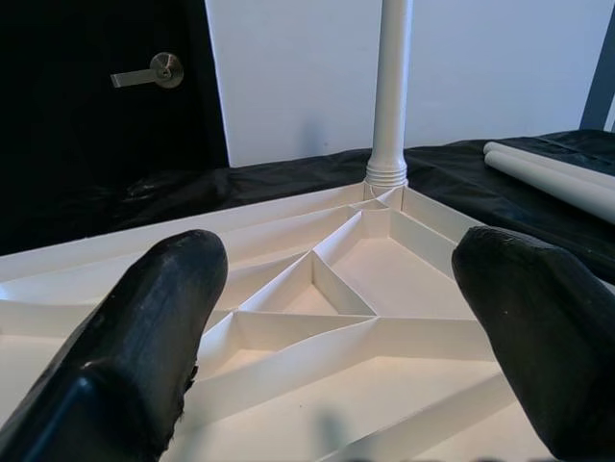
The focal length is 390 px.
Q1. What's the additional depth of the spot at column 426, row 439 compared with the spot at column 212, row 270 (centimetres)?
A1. 10

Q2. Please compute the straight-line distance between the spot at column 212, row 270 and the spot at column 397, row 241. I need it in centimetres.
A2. 32

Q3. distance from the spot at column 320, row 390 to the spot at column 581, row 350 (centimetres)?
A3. 18

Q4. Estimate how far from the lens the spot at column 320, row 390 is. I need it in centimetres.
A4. 22

